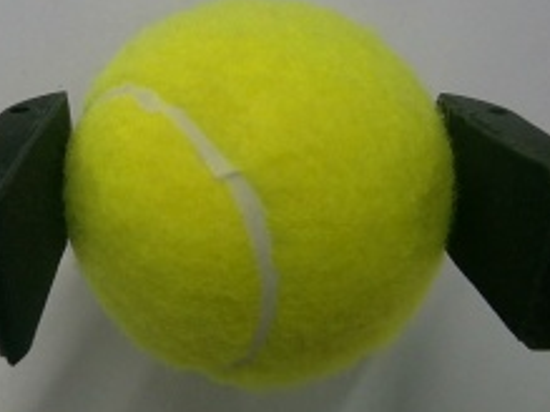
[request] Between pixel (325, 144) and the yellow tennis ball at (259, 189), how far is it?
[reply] Roughly 0.5 inches.
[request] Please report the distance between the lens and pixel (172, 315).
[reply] Roughly 3.3 inches.
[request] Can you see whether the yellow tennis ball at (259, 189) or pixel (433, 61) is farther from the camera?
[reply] Pixel (433, 61).
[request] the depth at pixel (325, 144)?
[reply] Roughly 3.2 inches.
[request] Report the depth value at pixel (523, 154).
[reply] Roughly 3.5 inches.
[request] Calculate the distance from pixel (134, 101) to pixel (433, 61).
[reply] Roughly 3.7 inches.
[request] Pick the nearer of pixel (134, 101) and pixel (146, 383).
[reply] Pixel (134, 101).
